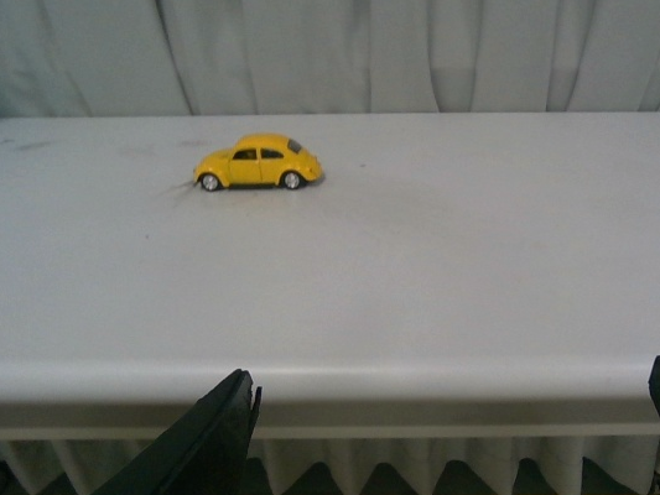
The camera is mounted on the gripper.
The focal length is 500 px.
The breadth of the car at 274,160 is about 5 centimetres.
